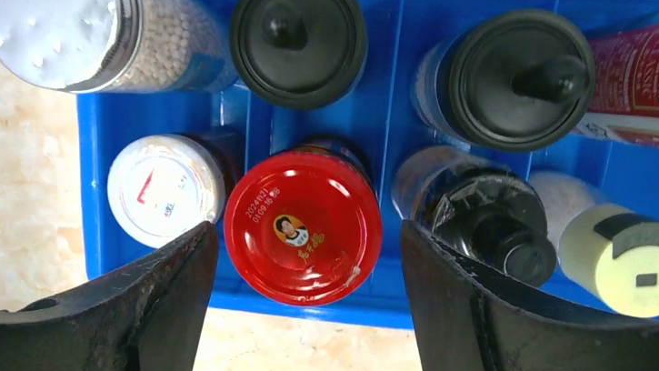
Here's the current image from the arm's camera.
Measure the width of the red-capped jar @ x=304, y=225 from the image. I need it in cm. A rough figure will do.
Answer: The red-capped jar @ x=304, y=225: about 6 centimetres.
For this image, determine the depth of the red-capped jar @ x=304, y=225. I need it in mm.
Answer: Roughly 158 millimetres from the viewpoint.
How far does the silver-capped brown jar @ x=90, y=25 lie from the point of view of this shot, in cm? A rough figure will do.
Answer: The depth is 14 centimetres.
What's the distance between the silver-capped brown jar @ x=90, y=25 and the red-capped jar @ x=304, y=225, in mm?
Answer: Estimated: 106 millimetres.
